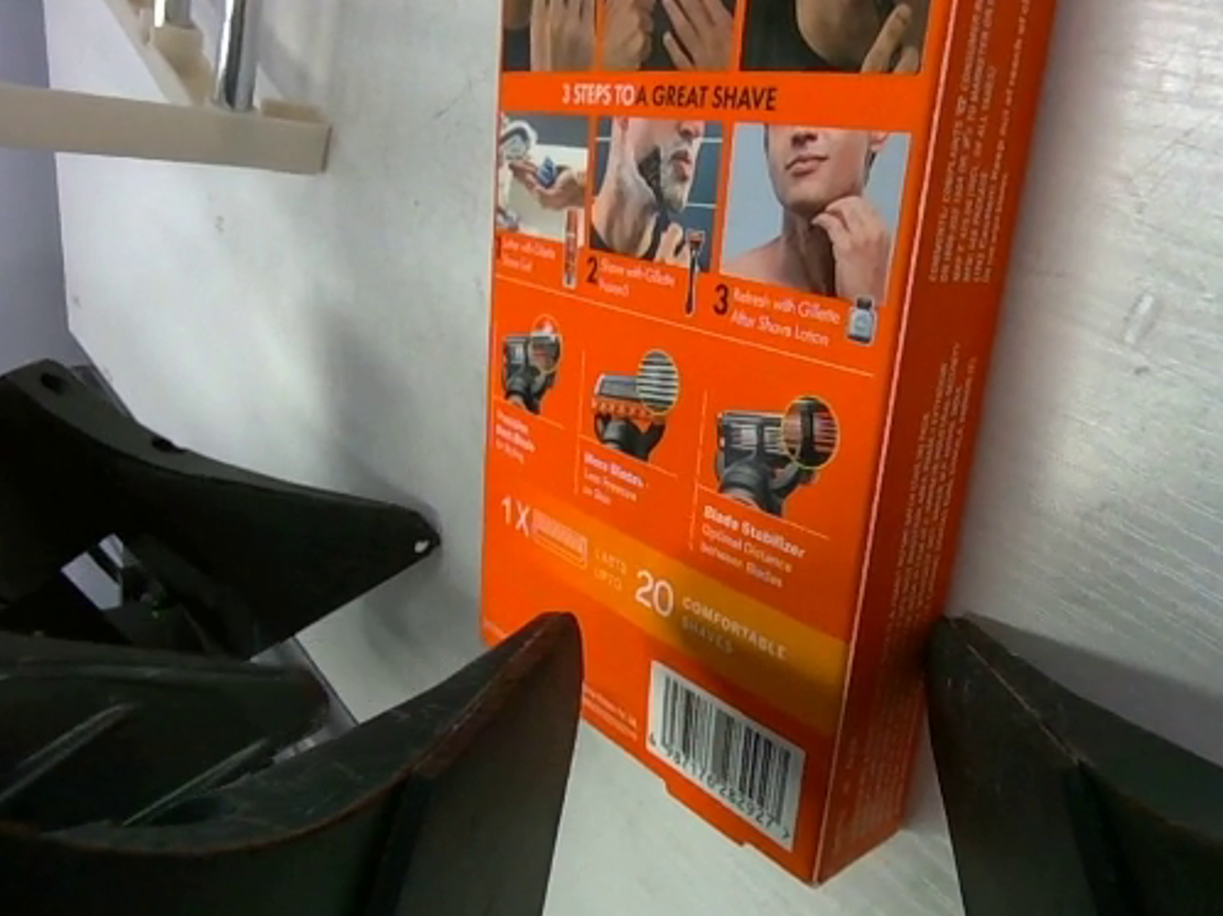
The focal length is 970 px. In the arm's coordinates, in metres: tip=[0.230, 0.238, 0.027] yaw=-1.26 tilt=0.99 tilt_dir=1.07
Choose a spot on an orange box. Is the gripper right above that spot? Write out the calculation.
Orange box: at (769, 111)
Where the gripper would land: (737, 621)
Error right in the picture ≈ 0.008 m
Error up in the picture ≈ 0.073 m
Picture right, in the arm's axes = (cos(yaw), sin(yaw)) = (cos(-1.26), sin(-1.26)) = (0.306, -0.952)
Picture up, in the arm's axes = (-sin(yaw), cos(yaw)) = (0.952, 0.306)
Move = error right × picture right + error up × picture up = 0.008 × (0.306, -0.952) + 0.073 × (0.952, 0.306) = (0.072, 0.015) m
Goal = tip + move = (0.230, 0.238) + (0.072, 0.015) = (0.302, 0.253) m
Distance to move = √(0.072² + 0.015²) = 0.074 m
Lined up (within 0.02 m)? 0.074 ≥ 0.02, so no
